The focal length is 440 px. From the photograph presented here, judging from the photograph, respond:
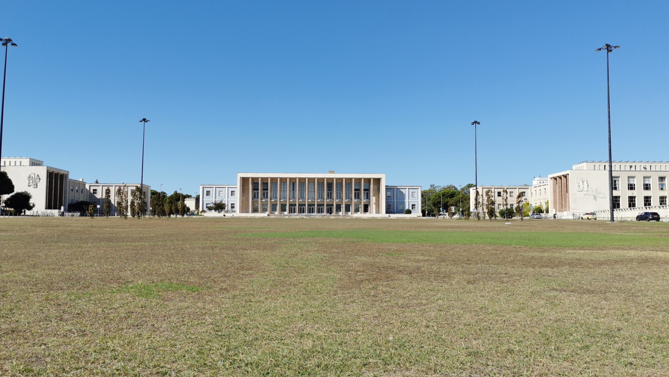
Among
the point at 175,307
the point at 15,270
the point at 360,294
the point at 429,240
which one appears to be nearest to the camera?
the point at 175,307

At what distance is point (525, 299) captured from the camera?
6861 mm

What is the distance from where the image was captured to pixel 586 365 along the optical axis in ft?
13.1

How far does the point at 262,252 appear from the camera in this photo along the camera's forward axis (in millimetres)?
14565

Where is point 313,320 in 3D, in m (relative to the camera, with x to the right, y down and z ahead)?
(-0.27, 1.64, 5.50)

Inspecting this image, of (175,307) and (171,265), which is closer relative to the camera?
(175,307)

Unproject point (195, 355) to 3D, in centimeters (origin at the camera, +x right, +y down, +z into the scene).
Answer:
(-131, 157, 416)

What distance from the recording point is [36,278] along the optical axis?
8.48m

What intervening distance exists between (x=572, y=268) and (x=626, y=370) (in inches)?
303

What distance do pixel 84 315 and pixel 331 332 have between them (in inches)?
127

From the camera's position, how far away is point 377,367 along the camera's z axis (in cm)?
391

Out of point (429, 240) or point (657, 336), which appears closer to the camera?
point (657, 336)

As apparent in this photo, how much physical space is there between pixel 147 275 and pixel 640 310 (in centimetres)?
865

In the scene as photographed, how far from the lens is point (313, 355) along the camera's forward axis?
164 inches

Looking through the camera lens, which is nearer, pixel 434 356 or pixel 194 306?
pixel 434 356

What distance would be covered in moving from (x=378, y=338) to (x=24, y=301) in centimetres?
521

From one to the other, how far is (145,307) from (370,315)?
3.12 m

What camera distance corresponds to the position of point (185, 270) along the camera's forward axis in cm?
1013

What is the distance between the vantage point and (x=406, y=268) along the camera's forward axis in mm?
10727

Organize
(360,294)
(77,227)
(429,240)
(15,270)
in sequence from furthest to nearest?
(77,227) → (429,240) → (15,270) → (360,294)

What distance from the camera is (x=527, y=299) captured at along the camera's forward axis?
22.5ft

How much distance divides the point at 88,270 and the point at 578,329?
31.0ft

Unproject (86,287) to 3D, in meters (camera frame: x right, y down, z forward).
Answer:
(-4.28, 1.71, 7.61)
